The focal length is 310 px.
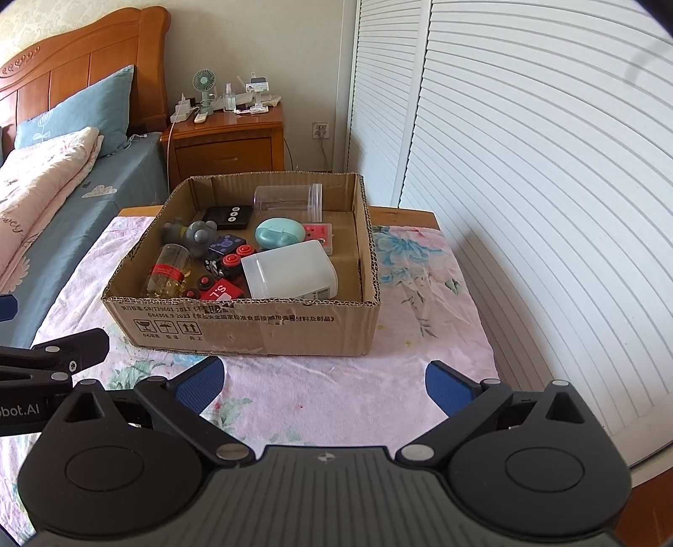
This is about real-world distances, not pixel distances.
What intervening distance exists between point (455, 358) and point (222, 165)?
1.113m

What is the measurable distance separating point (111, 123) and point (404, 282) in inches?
47.29

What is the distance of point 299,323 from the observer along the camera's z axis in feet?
0.831

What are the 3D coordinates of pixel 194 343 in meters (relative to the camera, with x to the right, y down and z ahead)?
(-0.125, 0.052, 0.277)

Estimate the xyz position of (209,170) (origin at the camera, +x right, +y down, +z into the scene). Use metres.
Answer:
(-0.457, -0.461, 1.109)

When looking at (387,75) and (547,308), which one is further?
(387,75)

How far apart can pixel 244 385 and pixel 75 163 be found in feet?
3.318

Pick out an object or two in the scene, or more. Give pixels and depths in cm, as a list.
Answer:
- floral cloth [336, 391]: 27.1 cm

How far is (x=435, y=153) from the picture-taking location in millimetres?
607

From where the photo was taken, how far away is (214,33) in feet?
3.219

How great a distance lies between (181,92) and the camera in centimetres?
112.9

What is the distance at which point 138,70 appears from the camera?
879mm

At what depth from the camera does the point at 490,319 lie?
49.5cm

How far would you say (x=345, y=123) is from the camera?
1.402 meters

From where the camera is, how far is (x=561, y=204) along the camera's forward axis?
1.002 ft

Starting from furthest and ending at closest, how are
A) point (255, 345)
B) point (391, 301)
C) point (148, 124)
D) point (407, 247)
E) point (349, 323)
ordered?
point (148, 124) → point (407, 247) → point (391, 301) → point (255, 345) → point (349, 323)

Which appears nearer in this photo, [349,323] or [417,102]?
[349,323]

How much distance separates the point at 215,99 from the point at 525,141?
1.245 meters
